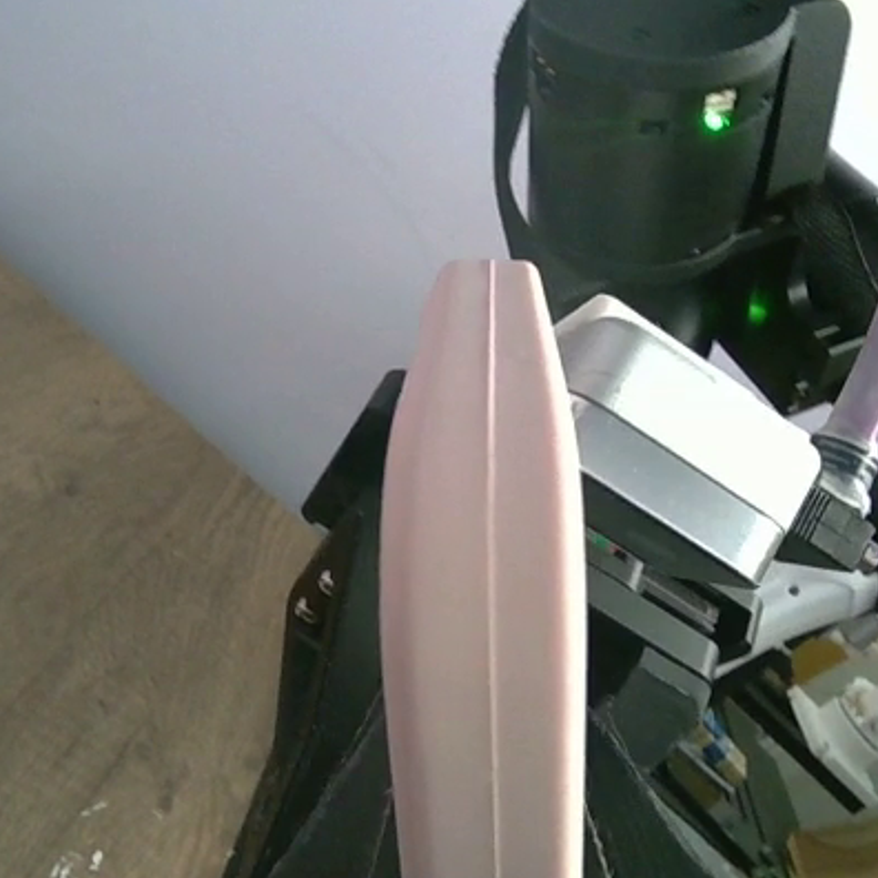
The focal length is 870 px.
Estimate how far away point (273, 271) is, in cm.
71.6
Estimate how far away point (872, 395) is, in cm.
14.2
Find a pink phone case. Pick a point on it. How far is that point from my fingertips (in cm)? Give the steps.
Where the fingertips would meet: pixel (486, 760), depth: about 9.5 cm
Pink phone case: pixel (484, 524), depth: about 6.2 cm
Ahead = object depth - fingertip depth = 6.2 - 9.5 = -3.3 cm
Right of the fingertips: about 0.0 cm
Down from the fingertips: about -2.9 cm
Distance = sqrt(ahead^2 + right^2 + down^2) = sqrt((-3.3)^2 + 0.0^2 + (-2.9)^2) = 4.4 cm
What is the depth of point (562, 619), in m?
0.06
